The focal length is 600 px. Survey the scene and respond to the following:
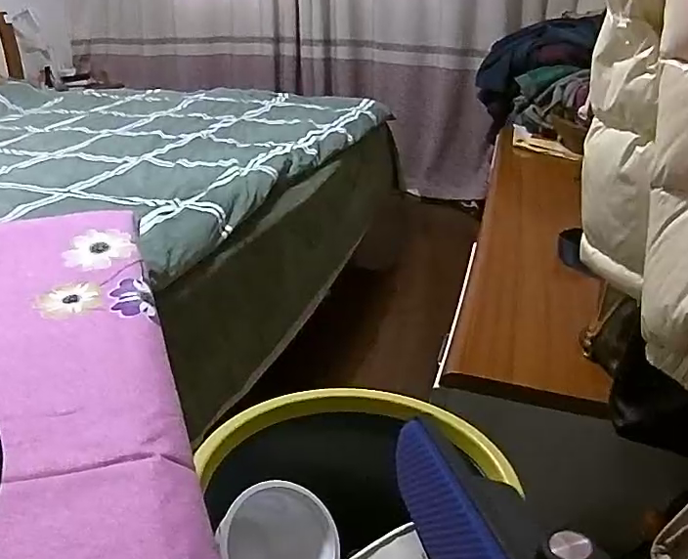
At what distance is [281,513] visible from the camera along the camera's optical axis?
1.281 ft

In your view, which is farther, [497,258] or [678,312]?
[497,258]

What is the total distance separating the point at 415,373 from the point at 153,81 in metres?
2.45

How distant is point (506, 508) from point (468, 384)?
0.66m

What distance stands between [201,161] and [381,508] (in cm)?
115.8

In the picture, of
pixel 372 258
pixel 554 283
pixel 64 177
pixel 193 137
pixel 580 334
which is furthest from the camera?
pixel 372 258

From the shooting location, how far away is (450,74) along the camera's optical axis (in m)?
2.82

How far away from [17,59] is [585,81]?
283.4 centimetres

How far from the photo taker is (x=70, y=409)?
1.177ft

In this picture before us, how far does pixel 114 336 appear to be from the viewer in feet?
1.44

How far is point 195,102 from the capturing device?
2.28 m

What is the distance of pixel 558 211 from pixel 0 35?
2917 mm

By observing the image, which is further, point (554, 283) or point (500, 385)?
point (554, 283)

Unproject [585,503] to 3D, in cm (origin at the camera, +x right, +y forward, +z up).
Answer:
(34.6, 73.8, -29.8)

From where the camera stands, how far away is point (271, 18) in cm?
299.9

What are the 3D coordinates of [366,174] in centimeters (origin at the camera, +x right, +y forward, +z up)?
(8.3, 200.7, 35.0)

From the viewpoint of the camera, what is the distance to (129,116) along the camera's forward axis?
2080mm

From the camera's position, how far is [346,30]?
291.8cm

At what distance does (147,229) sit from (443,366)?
1.935 feet

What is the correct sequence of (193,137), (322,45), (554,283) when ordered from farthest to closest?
(322,45) > (193,137) > (554,283)

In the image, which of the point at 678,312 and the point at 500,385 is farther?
the point at 500,385

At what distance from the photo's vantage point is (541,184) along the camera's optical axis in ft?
4.93

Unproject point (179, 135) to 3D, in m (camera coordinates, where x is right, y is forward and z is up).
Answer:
(-0.499, 1.773, 0.449)
